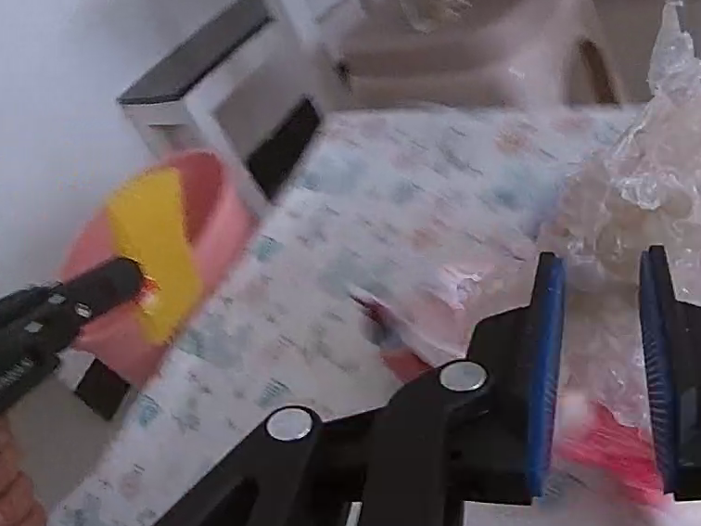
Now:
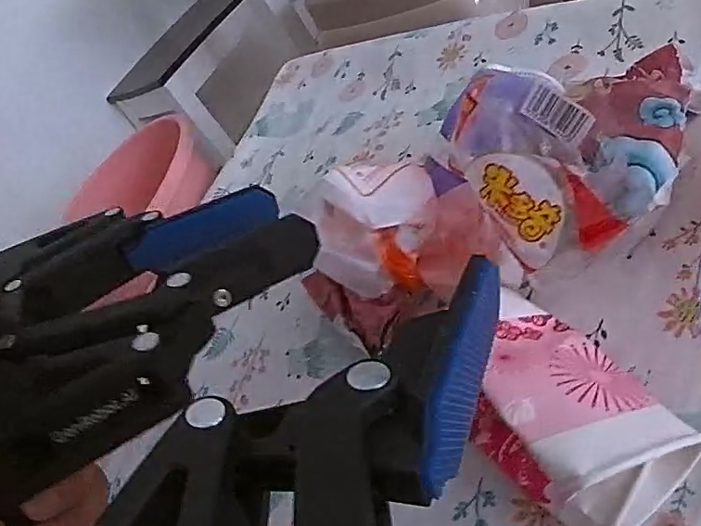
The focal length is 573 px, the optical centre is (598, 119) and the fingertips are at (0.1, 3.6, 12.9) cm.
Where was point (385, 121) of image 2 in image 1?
[447, 200]
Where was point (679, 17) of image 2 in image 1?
out of view
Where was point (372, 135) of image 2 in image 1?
[434, 212]
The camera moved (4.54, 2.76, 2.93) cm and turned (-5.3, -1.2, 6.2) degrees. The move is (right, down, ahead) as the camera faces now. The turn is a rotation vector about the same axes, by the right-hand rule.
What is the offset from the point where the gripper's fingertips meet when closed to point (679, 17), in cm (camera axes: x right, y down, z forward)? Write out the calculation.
Same point in image 1: out of view, so can't triangulate
Estimated depth ≈ 30.7 cm
Right of the camera = (x - centre x) * depth / focal length = (679 - 598) * 30.7 / 573 = 4.3 cm
Down from the camera = (y - centre y) * depth / focal length = (17 - 119) * 30.7 / 573 = -5.5 cm
From the fingertips = (right, down, depth) - fingertips = (4.3, -5.5, 30.7) - (0.1, 3.6, 12.9) = (4.2, -9.1, 17.8) cm
Between the fingers? no
